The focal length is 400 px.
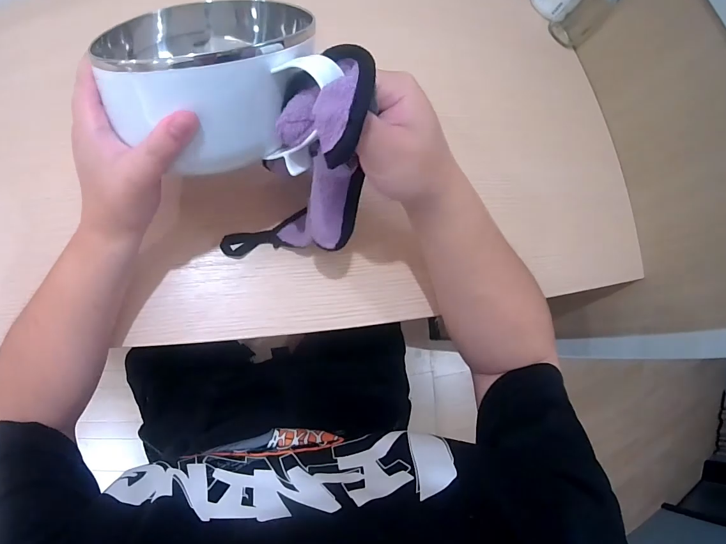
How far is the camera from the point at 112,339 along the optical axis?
0.272 meters

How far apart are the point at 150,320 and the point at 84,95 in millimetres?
195

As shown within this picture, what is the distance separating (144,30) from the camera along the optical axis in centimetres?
20.2

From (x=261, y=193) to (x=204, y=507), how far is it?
0.903 ft

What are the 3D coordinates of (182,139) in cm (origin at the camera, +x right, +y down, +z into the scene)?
(-9.6, -7.4, 19.1)

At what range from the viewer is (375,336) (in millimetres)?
714

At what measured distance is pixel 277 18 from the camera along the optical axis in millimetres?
236

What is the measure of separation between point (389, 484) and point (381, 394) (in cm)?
35.3

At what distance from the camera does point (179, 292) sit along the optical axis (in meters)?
0.311

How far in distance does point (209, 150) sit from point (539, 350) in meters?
0.315

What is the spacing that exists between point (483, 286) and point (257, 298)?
0.188 metres

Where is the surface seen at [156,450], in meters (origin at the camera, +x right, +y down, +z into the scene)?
(-0.301, 0.275, 0.491)

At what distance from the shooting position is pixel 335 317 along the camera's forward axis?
34.9cm

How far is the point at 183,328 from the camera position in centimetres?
30.7

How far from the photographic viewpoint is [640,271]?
1.563ft

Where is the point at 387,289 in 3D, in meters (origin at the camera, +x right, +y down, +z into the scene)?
(0.023, 0.016, 0.367)

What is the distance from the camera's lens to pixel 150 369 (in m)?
0.545
